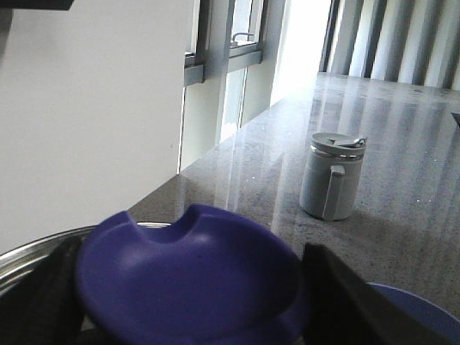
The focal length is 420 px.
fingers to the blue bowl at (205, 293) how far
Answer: 1.6 centimeters.
